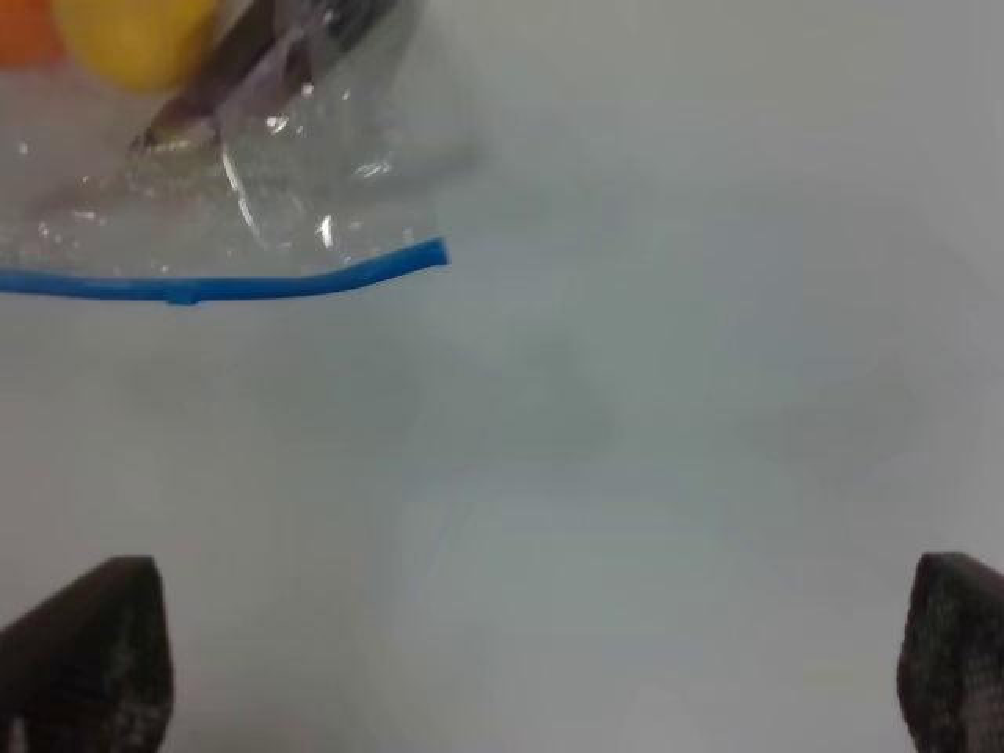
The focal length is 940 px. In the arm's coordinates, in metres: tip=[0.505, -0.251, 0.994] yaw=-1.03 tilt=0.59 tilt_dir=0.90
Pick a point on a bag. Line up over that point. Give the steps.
Bag: at (256, 184)
Where the gripper would land: (659, 564)
Gap right in the image: about -0.177 m
Gap up in the image: about 0.169 m
Image right, in the arm's axes = (cos(yaw), sin(yaw)) = (cos(-1.03), sin(-1.03)) = (0.515, -0.857)
Image up, in the arm's axes = (-sin(yaw), cos(yaw)) = (0.857, 0.515)
Move = gap right * image right + gap up * image up = -0.177 * (0.515, -0.857) + 0.169 * (0.857, 0.515) = (0.054, 0.239) m
New position = tip + move = (0.505, -0.251) + (0.054, 0.239) = (0.559, -0.012) m
Distance to move = sqrt(0.054^2 + 0.239^2) = 0.245 m
Lined up before the move (within 0.02 m)? 0.245 >= 0.02, so no
